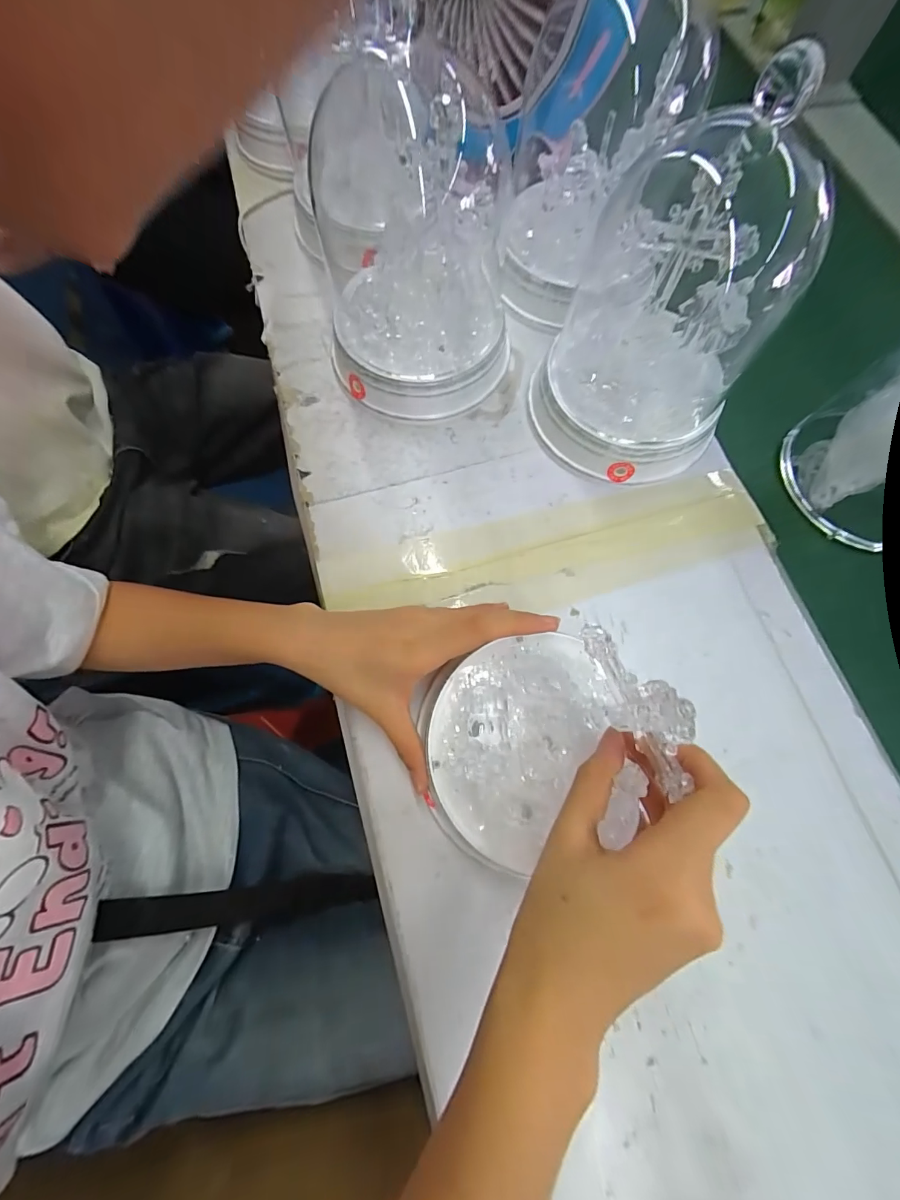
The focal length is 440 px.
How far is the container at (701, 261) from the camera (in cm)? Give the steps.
Opposite edges: (823, 49), (562, 463)
Actual size ≈ 32.1 cm
Apparent size = √((823 - 562)² + (463 - 49)²) = 489 px
Depth = focal length · actual size / apparent size = 440 · 32.1 / 489 = 28.9 cm
